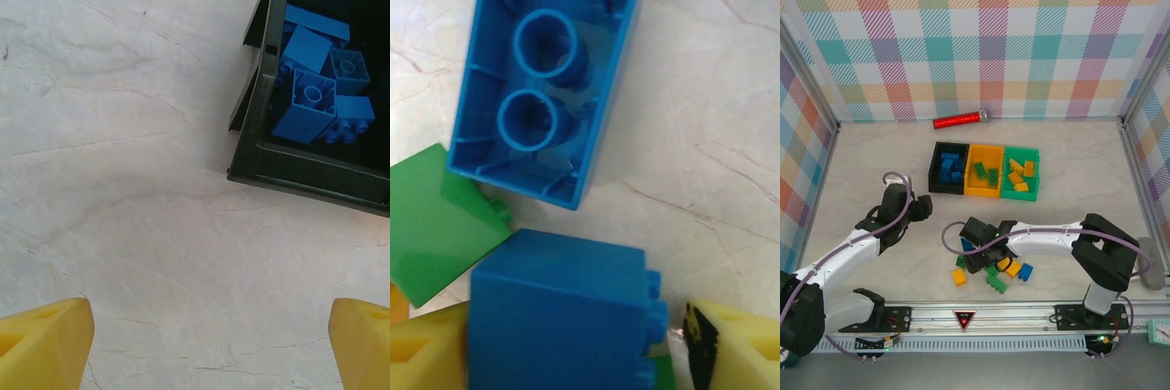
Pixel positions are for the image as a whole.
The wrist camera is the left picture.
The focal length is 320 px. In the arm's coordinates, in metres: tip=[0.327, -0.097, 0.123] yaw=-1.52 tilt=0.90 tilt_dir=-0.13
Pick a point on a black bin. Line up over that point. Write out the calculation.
Black bin: at (319, 175)
Going straight down, the gripper lands at: (169, 328)
Offset right in the image ≈ 0.084 m
Offset up in the image ≈ 0.088 m
Image right, in the arm's axes = (cos(yaw), sin(yaw)) = (cos(-1.52), sin(-1.52)) = (0.051, -0.999)
Image up, in the arm's axes = (-sin(yaw), cos(yaw)) = (0.999, 0.051)
Move = offset right · image right + offset up · image up = 0.084 · (0.051, -0.999) + 0.088 · (0.999, 0.051) = (0.092, -0.079) m
Target = tip + move = (0.327, -0.097) + (0.092, -0.079) = (0.419, -0.176) m
Distance to move = √(0.092² + (-0.079)²) = 0.121 m
Lined up before the move (within 0.02 m)? 0.121 ≥ 0.02, so no
